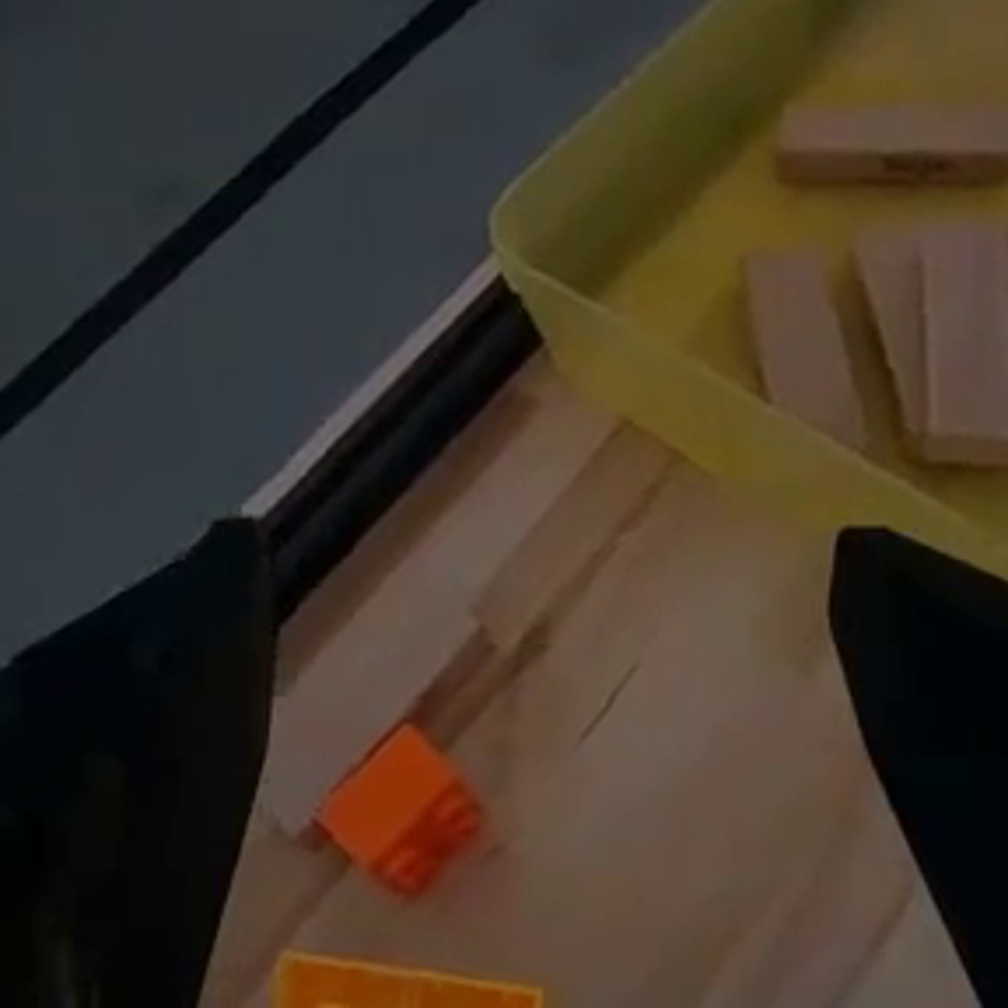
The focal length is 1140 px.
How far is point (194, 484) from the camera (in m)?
1.459
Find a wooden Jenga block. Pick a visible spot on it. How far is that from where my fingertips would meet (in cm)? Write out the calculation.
Where the fingertips would meet: pixel (578, 585), depth: about 11.0 cm
Wooden Jenga block: pixel (789, 274), depth: about 35.3 cm
Ahead = object depth - fingertip depth = 35.3 - 11.0 = 24.3 cm
Right of the fingertips: about 8.8 cm
Down from the fingertips: about -5.4 cm
Distance = sqrt(ahead^2 + right^2 + down^2) = sqrt(24.3^2 + 8.8^2 + (-5.4)^2) = 26.4 cm
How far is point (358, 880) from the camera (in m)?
0.298
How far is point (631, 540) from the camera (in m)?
0.336
